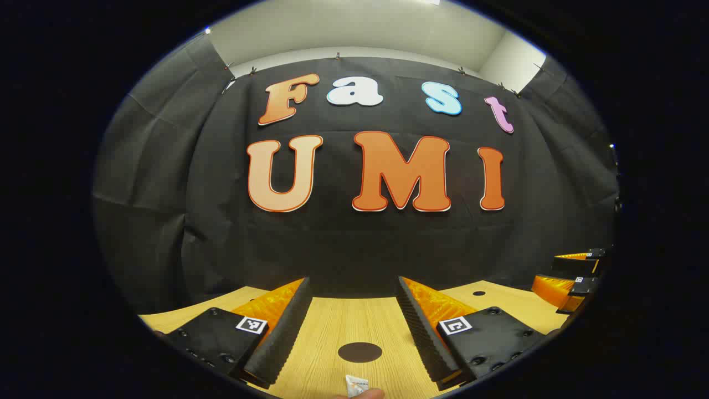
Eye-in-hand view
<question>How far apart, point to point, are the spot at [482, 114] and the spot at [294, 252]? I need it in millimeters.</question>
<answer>1040 mm</answer>
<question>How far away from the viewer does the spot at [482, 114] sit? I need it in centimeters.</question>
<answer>56.2 cm</answer>
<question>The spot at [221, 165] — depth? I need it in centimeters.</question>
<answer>56.4 cm</answer>
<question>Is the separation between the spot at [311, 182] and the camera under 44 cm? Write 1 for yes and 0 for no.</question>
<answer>0</answer>
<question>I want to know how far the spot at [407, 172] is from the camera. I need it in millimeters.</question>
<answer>563 mm</answer>
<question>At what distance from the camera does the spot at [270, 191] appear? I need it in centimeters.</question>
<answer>56.5 cm</answer>
